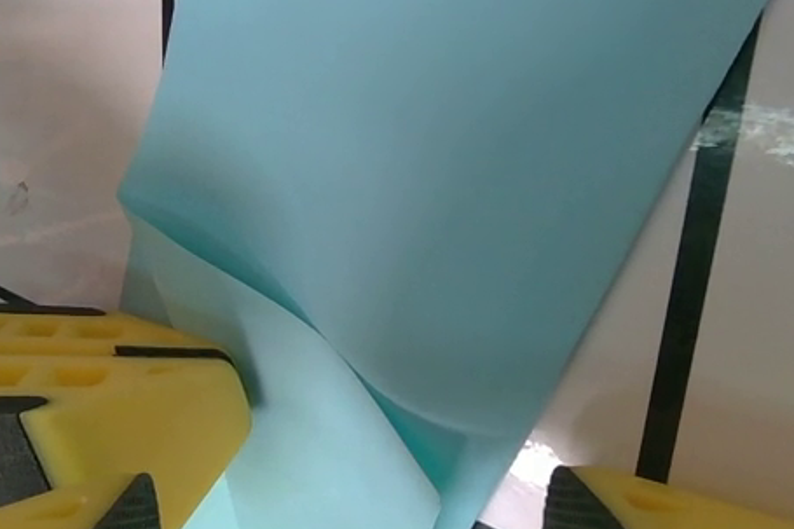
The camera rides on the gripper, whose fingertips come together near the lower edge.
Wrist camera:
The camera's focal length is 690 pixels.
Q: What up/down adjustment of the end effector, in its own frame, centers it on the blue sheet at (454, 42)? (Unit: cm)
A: up by 6
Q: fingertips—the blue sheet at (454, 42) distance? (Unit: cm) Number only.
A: 7
